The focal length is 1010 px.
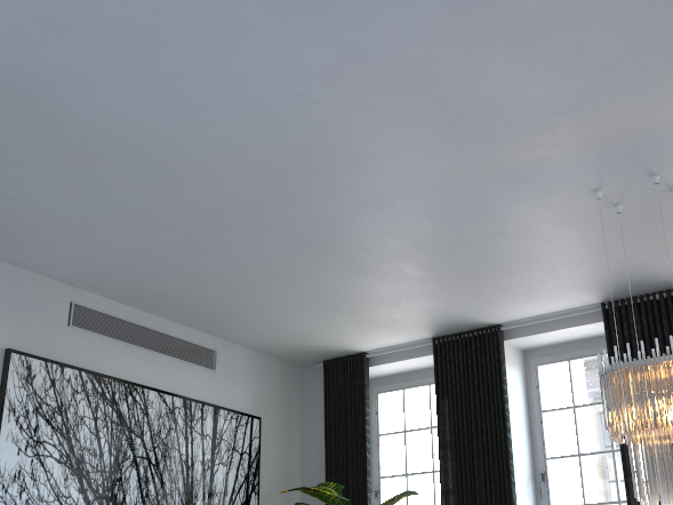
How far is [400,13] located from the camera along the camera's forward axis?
3.81 metres

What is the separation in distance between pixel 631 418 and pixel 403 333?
309cm

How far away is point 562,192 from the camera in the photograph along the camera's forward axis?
5448 millimetres

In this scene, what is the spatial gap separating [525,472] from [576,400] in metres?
0.65

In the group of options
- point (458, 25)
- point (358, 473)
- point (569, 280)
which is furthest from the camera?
point (358, 473)

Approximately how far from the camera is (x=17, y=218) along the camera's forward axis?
227 inches

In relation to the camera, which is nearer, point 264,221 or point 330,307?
point 264,221

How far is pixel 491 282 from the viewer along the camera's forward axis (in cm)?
687

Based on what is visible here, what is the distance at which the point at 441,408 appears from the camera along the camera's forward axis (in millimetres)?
7920

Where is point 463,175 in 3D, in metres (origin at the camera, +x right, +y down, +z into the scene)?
(0.65, -0.40, 5.23)

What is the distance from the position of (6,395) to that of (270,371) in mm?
2802

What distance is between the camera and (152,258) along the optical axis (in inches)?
252

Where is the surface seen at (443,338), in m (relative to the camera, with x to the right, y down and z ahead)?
(0.84, 0.67, 8.08)

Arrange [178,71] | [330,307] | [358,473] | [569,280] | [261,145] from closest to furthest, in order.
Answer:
[178,71], [261,145], [569,280], [330,307], [358,473]

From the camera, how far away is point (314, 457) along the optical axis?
8724 mm

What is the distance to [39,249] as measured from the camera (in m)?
6.24

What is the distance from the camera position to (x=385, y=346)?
841 centimetres

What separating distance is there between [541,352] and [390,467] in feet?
5.42

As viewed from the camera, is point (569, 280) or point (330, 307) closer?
point (569, 280)

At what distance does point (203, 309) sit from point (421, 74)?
361 centimetres

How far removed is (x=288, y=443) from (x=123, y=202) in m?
3.72

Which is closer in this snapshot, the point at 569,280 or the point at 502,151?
the point at 502,151

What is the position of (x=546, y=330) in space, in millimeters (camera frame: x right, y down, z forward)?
(1553, 570, 7632)
